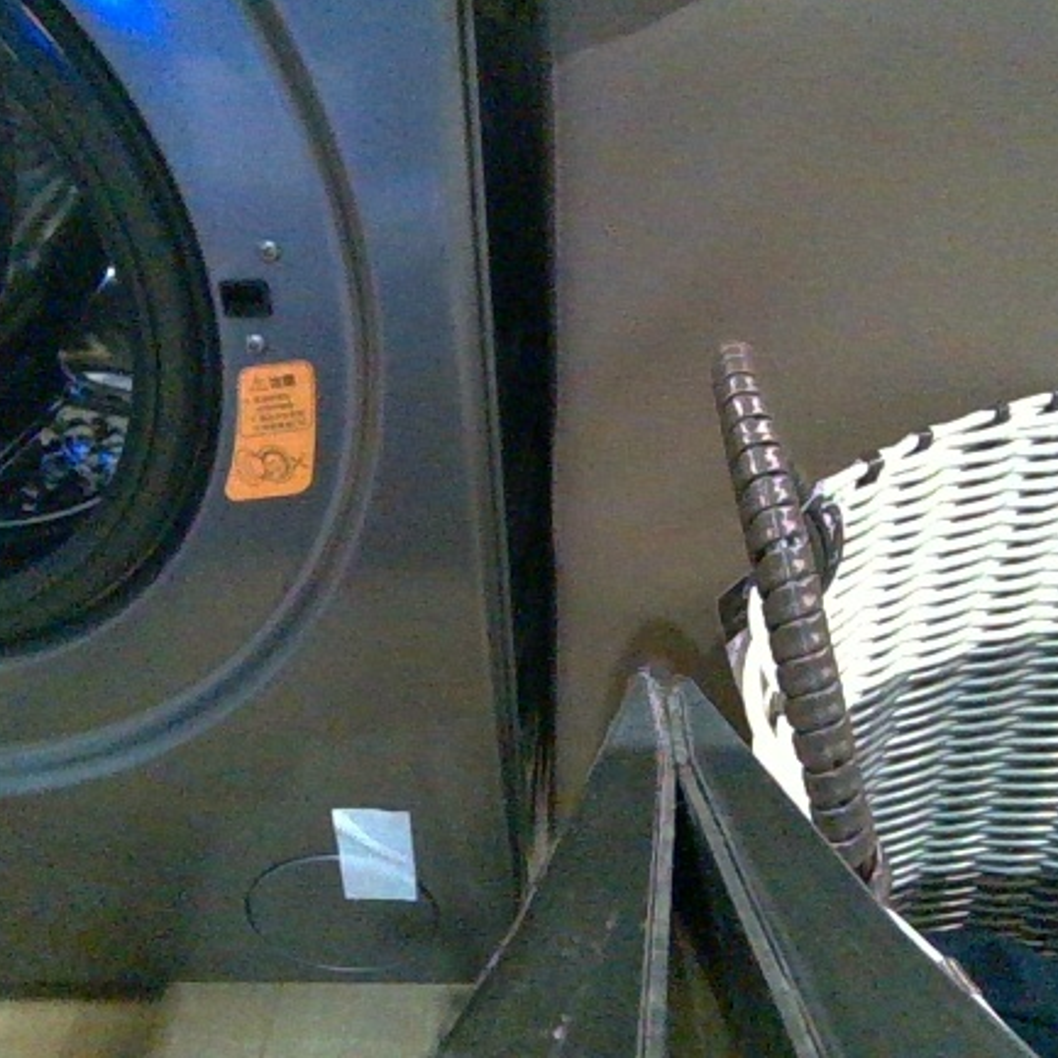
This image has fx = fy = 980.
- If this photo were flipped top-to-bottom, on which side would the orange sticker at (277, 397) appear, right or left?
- left
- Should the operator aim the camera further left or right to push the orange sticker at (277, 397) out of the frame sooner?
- right
